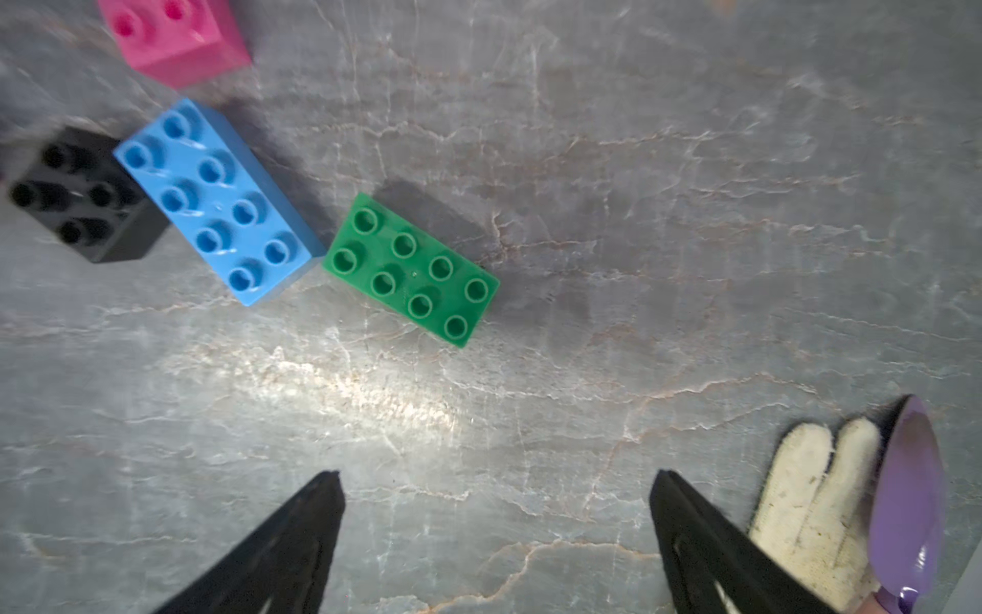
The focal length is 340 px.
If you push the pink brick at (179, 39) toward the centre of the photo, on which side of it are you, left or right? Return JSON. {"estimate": "left"}
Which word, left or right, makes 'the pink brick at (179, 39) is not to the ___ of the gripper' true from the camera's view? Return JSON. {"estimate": "right"}
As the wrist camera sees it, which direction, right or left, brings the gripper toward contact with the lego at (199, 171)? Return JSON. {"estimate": "left"}
